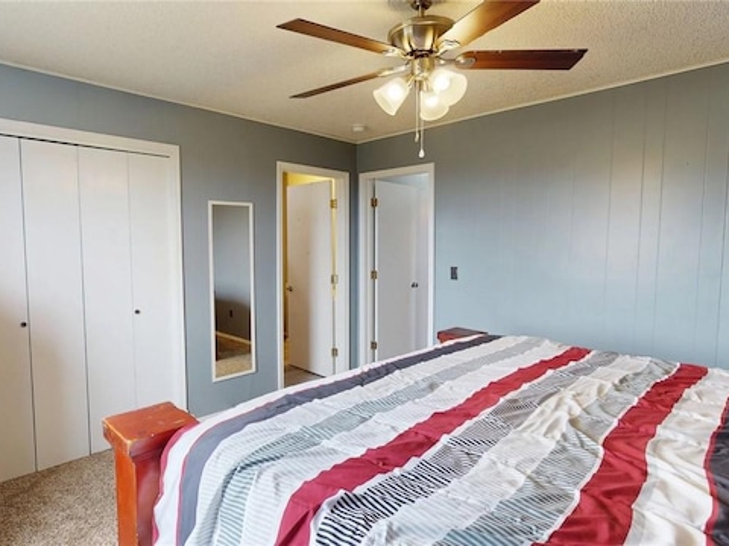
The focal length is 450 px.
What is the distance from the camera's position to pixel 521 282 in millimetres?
3267

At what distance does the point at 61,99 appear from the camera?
2.41 m

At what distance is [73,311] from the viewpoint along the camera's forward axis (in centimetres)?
253

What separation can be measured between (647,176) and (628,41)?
865mm

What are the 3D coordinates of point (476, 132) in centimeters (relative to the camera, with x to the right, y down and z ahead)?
(83, -106, 343)

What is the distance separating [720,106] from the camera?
2525 mm

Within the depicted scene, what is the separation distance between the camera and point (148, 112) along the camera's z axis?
2.77m

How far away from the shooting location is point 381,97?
1842 millimetres

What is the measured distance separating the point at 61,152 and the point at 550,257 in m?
3.11

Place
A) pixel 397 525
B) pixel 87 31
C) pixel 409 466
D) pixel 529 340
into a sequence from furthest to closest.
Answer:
pixel 529 340
pixel 87 31
pixel 409 466
pixel 397 525

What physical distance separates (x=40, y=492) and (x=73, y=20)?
230 centimetres

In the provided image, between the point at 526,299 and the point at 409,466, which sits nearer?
the point at 409,466

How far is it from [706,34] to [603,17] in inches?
23.7

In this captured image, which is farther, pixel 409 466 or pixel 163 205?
pixel 163 205

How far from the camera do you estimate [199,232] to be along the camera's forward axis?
3.06 meters

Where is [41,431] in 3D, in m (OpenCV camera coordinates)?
(-1.85, 0.91, 2.44)

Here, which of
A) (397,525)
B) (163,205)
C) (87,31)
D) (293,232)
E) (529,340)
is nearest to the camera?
(397,525)

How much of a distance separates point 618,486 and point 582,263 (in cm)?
222

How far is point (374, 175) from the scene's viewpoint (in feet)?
13.5

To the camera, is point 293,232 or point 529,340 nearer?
point 529,340

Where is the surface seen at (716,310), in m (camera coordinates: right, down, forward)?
(1.91, 0.20, 2.59)

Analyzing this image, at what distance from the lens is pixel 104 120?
2.58m

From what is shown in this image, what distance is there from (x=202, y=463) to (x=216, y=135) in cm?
259
